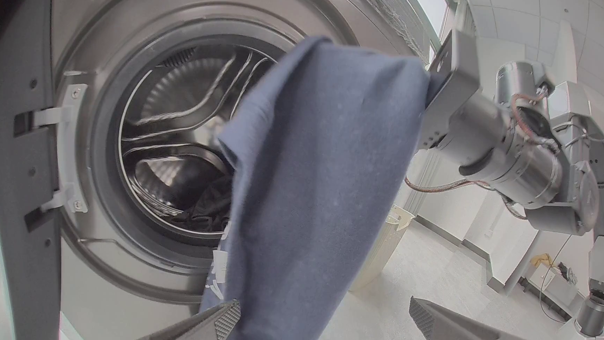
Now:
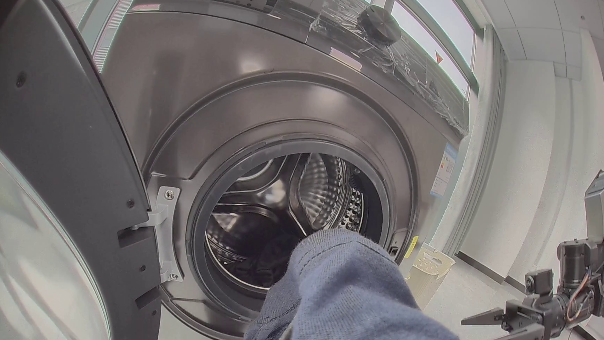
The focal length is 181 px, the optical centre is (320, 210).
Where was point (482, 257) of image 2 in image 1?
[440, 221]
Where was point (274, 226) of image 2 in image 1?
[216, 172]
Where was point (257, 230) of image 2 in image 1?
[197, 180]
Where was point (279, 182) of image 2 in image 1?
[223, 116]
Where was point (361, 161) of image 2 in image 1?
hidden
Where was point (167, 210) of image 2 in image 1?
[71, 112]
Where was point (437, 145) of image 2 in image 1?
hidden
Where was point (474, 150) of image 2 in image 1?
hidden
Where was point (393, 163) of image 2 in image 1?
hidden
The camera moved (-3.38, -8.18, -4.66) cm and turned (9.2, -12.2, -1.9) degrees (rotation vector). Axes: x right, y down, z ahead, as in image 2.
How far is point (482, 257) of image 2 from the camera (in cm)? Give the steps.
Same point in image 1: (440, 221)
Lens distortion: too large to triangulate
Depth ~ 174.5 cm
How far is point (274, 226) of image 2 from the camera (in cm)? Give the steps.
Same point in image 1: (216, 172)
Lens distortion: too large to triangulate
Depth ~ 52.5 cm
